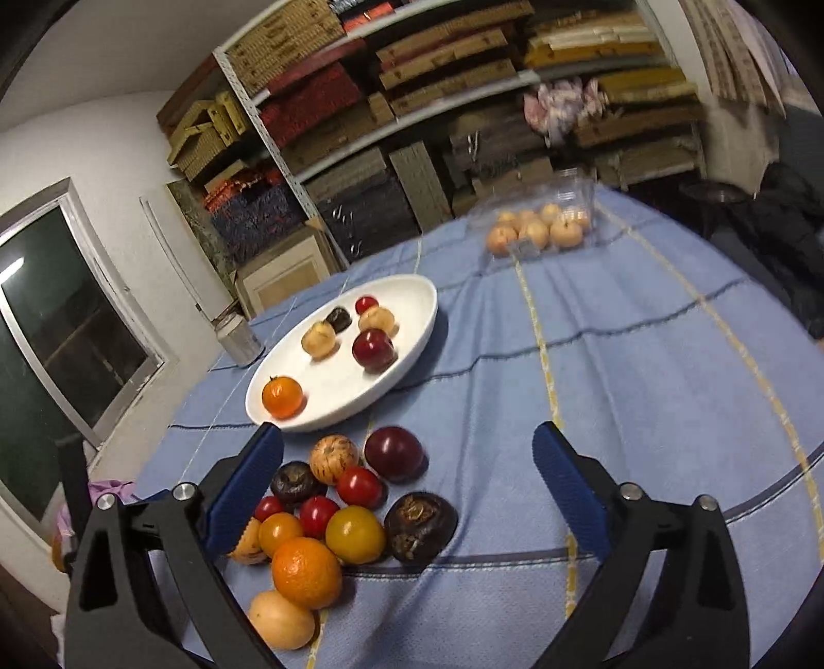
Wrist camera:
Question: Width of the dark red plum greater than 2 cm? Reply YES or NO.
Answer: YES

Question: Which is nearer to the camera, would you say: the white plate or the dark red plum?
Answer: That would be the dark red plum.

